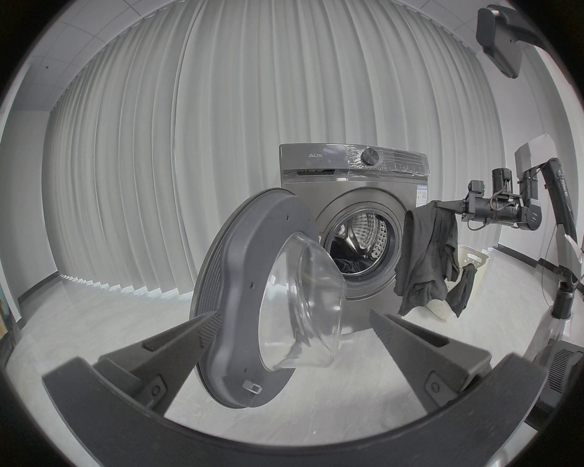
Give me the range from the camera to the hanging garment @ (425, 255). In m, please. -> About 0.308 m from the camera.
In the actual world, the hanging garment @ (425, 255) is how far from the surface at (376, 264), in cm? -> Roughly 36.8 cm in a straight line.
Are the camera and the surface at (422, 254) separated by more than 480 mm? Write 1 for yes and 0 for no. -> 0
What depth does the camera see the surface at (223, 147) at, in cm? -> Depth: 78.6 cm.
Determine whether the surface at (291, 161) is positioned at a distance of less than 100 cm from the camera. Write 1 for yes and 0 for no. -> 1
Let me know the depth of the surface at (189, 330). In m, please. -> About 0.065 m from the camera.
